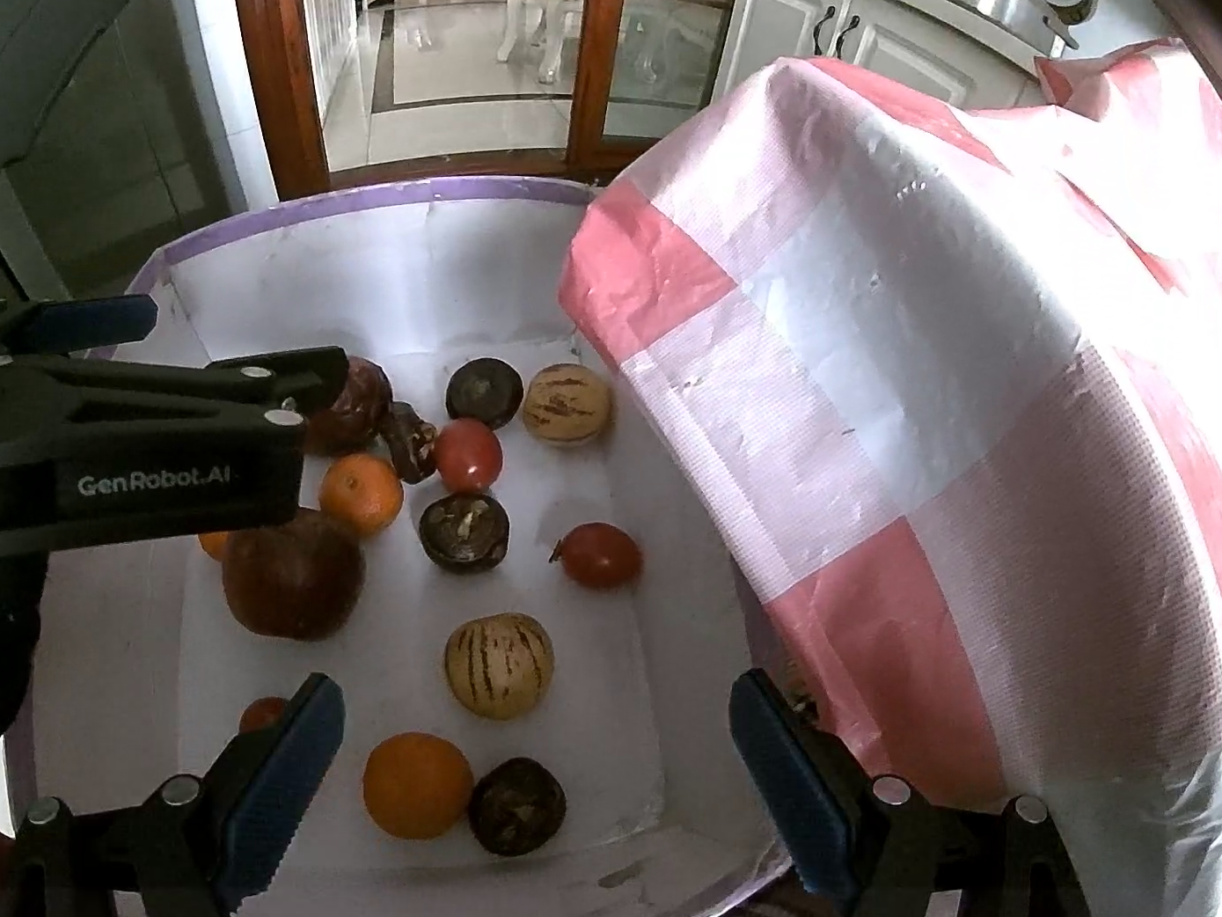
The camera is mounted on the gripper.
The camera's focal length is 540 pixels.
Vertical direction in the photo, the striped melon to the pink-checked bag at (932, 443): up.
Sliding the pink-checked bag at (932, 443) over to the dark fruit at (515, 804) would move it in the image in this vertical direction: down.
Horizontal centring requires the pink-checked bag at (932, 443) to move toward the left.
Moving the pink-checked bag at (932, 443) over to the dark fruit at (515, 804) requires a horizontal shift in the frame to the left.
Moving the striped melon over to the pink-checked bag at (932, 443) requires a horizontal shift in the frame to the right.
